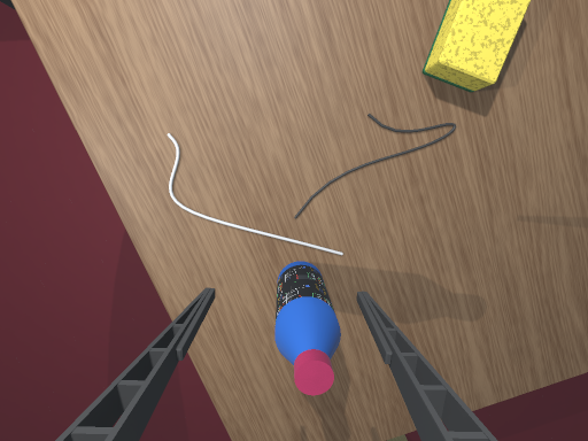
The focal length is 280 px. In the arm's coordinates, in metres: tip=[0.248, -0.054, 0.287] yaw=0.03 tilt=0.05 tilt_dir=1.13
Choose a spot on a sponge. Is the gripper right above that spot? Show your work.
Sponge: at (474, 41)
Spot straight below the gripper: (284, 211)
Gap right in the image ≈ 0.196 m
Gap up in the image ≈ 0.192 m
Image right, in the arm's axes = (cos(yaw), sin(yaw)) = (cos(0.03), sin(0.03)) = (1.000, 0.030)
Image up, in the arm's axes = (-sin(yaw), cos(yaw)) = (-0.030, 1.000)
Move = gap right × image right + gap up × image up = 0.196 × (1.000, 0.030) + 0.192 × (-0.030, 1.000) = (0.190, 0.198) m
New position = tip + move = (0.248, -0.054) + (0.190, 0.198) = (0.438, 0.144) m
Distance to move = √(0.190² + 0.198²) = 0.274 m
Lined up (within 0.02 m)? 0.274 ≥ 0.02, so no
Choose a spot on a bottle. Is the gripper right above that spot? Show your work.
Bottle: at (307, 326)
Spot straight below the gripper: (284, 211)
Gap right in the image ≈ 0.021 m
Gap up in the image ≈ -0.077 m
Image right, in the arm's axes = (cos(yaw), sin(yaw)) = (cos(0.03), sin(0.03)) = (1.000, 0.030)
Image up, in the arm's axes = (-sin(yaw), cos(yaw)) = (-0.030, 1.000)
Move = gap right × image right + gap up × image up = 0.021 × (1.000, 0.030) + (-0.077) × (-0.030, 1.000) = (0.023, -0.076) m
New position = tip + move = (0.248, -0.054) + (0.023, -0.076) = (0.271, -0.130) m
Distance to move = √(0.023² + (-0.076)²) = 0.079 m
Lined up (within 0.02 m)? 0.079 ≥ 0.02, so no
